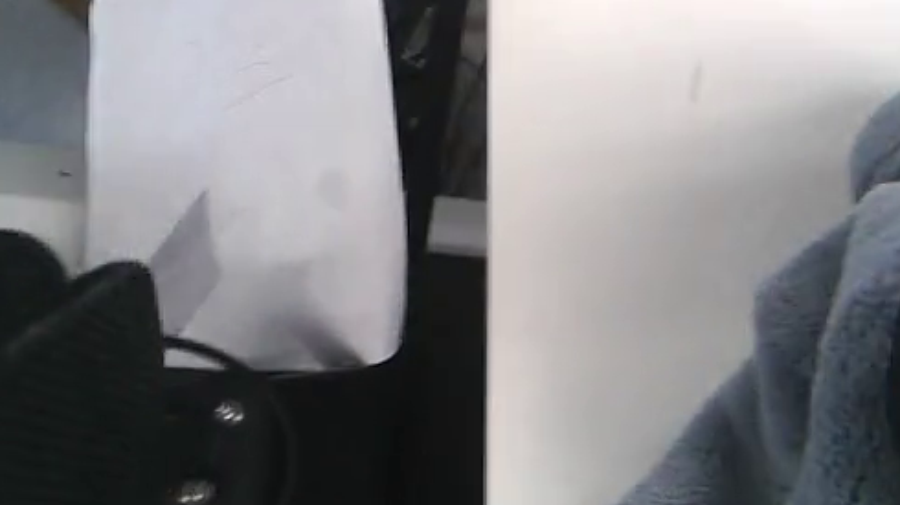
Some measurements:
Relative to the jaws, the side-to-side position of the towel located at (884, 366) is 4.8 centimetres to the right.
